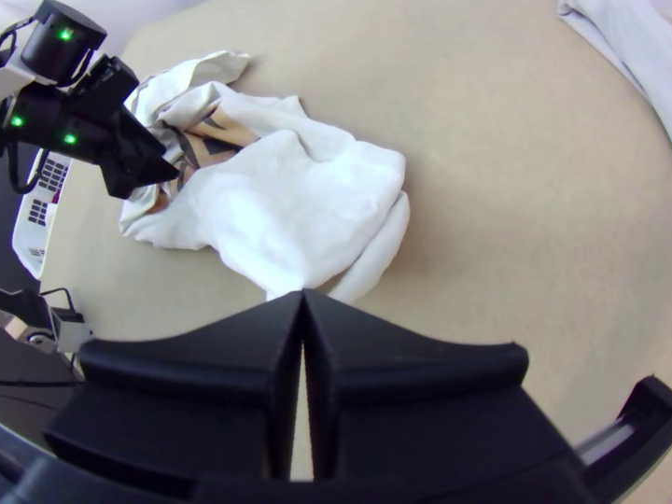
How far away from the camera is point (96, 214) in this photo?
1.466ft

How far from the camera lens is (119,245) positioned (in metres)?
0.407

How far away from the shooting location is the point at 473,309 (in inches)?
9.72

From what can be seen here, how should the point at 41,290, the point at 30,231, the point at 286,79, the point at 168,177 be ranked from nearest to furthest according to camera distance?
the point at 168,177 → the point at 286,79 → the point at 41,290 → the point at 30,231

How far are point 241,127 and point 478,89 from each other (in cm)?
25.4

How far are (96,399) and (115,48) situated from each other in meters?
1.170

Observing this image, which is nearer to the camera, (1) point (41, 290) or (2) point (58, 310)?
(2) point (58, 310)

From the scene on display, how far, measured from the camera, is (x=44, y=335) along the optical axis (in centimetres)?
32.2

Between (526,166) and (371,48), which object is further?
(371,48)

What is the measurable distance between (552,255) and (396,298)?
0.143 metres

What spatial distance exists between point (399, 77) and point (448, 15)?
117 mm

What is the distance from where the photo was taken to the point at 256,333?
0.063m

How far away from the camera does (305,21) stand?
358mm

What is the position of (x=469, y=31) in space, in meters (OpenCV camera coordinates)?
(0.160, -0.243, 0.278)

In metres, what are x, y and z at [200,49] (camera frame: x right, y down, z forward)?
(-0.225, -0.338, 0.426)

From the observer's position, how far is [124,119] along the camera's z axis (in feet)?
0.897

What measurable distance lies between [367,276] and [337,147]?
4.64 inches

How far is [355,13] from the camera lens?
1.089 ft

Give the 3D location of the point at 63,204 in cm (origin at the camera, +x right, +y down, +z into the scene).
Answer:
(-60.4, -8.6, 51.7)

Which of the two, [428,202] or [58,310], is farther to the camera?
[58,310]

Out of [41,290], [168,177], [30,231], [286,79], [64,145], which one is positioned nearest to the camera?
[64,145]

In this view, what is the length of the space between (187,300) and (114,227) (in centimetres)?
21.2

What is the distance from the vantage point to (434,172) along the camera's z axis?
27.4 centimetres
